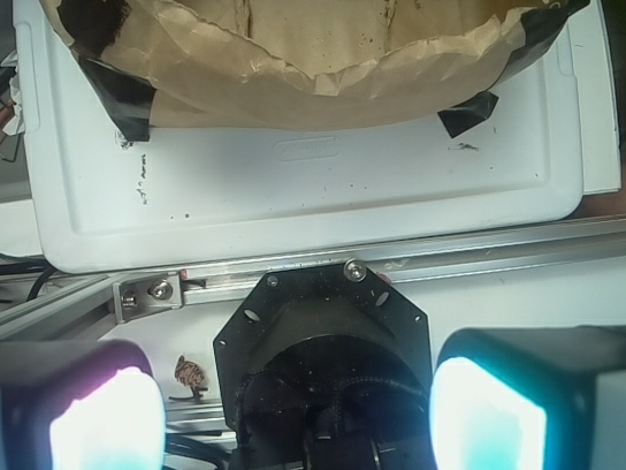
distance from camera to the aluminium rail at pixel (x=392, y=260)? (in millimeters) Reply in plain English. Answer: From the viewpoint of this photo, the aluminium rail at pixel (x=392, y=260) is 273 millimeters away.
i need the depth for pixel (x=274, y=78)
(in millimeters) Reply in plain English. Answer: From where the picture was taken, pixel (x=274, y=78) is about 139 millimeters away.
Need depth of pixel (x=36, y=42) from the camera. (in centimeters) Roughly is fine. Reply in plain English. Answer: Along the camera's viewing axis, pixel (x=36, y=42) is 25 centimeters out.
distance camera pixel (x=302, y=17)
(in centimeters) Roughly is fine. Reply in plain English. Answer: From where the picture was taken, pixel (x=302, y=17) is about 26 centimeters away.
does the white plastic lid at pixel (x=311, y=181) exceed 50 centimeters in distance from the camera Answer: No.
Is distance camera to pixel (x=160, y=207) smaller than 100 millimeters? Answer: No.
